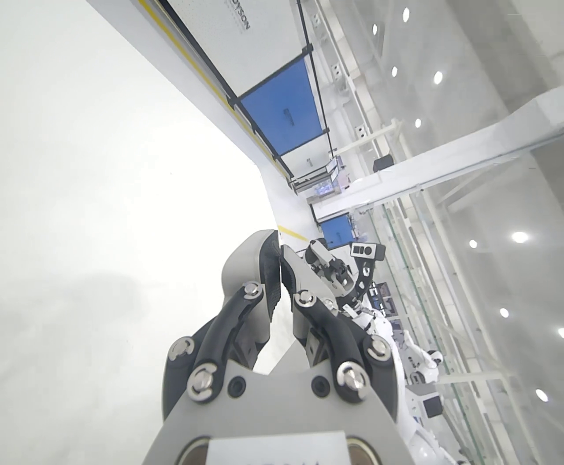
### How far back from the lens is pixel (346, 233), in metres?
3.972 m

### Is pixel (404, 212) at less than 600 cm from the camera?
Yes

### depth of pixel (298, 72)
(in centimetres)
208.6 cm

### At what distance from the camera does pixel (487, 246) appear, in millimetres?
3567 mm

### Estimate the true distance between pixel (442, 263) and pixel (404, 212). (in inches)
55.7 in

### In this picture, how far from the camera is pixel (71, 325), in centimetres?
15.3 cm

